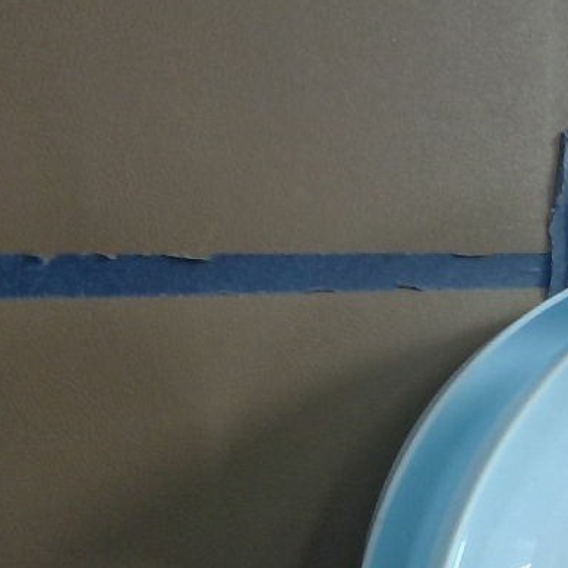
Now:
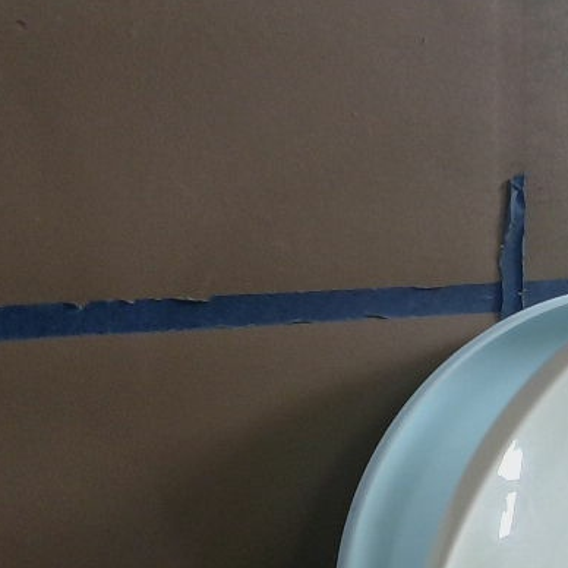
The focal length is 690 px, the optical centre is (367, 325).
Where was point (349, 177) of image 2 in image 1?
[383, 117]
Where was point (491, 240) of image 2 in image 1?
[540, 203]
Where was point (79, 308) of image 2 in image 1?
[44, 262]
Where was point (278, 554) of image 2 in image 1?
out of view
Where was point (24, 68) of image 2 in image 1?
out of view
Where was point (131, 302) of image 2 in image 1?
[111, 257]
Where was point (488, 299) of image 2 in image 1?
[535, 272]
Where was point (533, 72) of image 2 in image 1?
out of view
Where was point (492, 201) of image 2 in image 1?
[543, 156]
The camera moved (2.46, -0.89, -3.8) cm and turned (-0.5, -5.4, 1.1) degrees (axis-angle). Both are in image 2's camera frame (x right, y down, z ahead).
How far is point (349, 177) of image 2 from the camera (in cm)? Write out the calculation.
In image 1: (383, 117)
Lens distortion: small
With the camera's turn undone = (383, 117) rotated by (0.5, 5.4, -1.1) degrees = (444, 108)
Disparity in x = 444 - 349 = 95 px
Pixels from centre = 444 - 367 = 77 px
Depth = (focal length * move right - pixels from centre * move ahead) / disparity = (690 * 2.46 - 77 * (-3.8)) / 95 = (1697.4 - (-292.6)) / 95 = 1990 / 95 = 20.9 cm
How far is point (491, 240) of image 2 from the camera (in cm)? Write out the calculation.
In image 1: (540, 203)
Lens distortion: small
With the camera's turn undone = (540, 203) rotated by (0.5, 5.4, -1.1) degrees = (609, 189)
Disparity in x = 609 - 491 = 118 px
Pixels from centre = 609 - 367 = 242 px
Depth = (focal length * move right - pixels from centre * move ahead) / disparity = (690 * 2.46 - 242 * (-3.8)) / 118 = (1697.4 - (-919.6)) / 118 = 2617 / 118 = 22.2 cm
